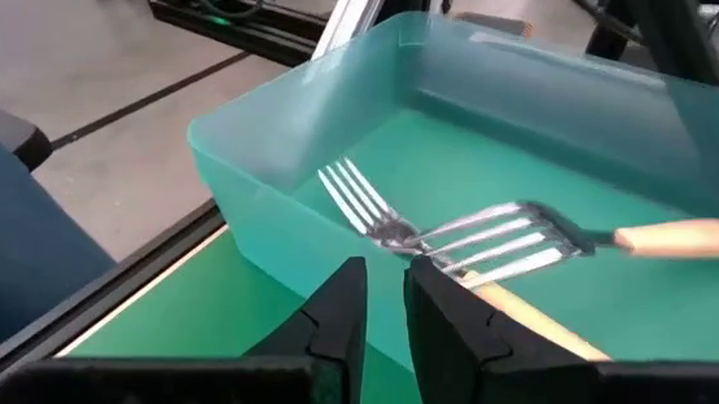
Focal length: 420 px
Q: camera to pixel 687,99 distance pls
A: I'd say 20.3 centimeters.
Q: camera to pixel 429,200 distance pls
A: I'd say 23.1 centimeters.
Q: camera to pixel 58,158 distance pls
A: I'd say 136.3 centimeters.
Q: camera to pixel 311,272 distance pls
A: I'd say 16.3 centimeters.
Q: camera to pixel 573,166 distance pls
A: I'd say 24.9 centimeters.
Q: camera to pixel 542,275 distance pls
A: I'd say 19.7 centimeters.
